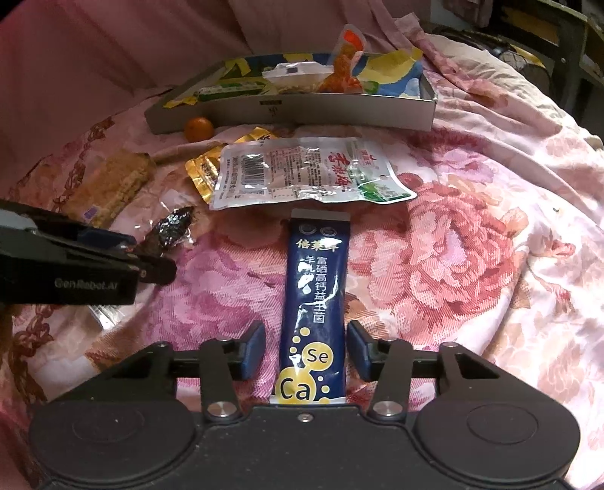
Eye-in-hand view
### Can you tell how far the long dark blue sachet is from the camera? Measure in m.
Roughly 0.144 m from the viewpoint.

